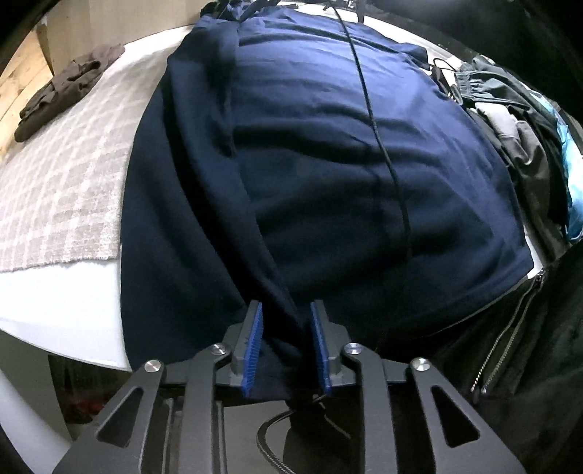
What distance is there between the surface at (375, 323) and the surface at (243, 218)?
[A] 2.0 inches [B] 0.4 inches [C] 0.9 inches [D] 4.3 inches

D

How much more remote from the camera is the surface at (156, 107) than the surface at (147, 190)?
[A] 1.5 inches [B] 0.9 inches

B

Please tell me the depth of the surface at (429, 323) as seen from the camera.
[A] 5.3 inches [B] 2.7 inches

A

Give the 3D distance separating the surface at (156, 107) and the surface at (429, 323).
[A] 12.2 inches [B] 8.6 inches

A

I'm wondering how far the surface at (451, 181) is from the surface at (147, 190).
[A] 5.3 inches [B] 2.6 inches [C] 10.9 inches [D] 22.4 inches

C

Nearer to camera: the surface at (451, 181), or the surface at (375, 323)?
[A] the surface at (451, 181) [B] the surface at (375, 323)

B

Estimate how far from the lens the surface at (121, 379) is.
[A] 4.3 inches [B] 7.3 inches

A

